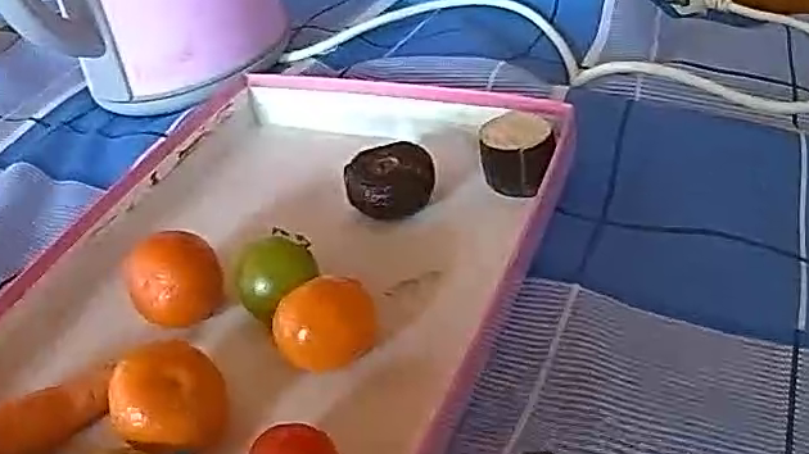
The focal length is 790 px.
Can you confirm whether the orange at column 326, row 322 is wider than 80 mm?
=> no
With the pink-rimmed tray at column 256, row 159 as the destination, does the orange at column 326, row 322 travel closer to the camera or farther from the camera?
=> farther
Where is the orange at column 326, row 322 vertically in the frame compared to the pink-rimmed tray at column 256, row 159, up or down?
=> down
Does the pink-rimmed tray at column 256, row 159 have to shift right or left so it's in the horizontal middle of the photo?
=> right
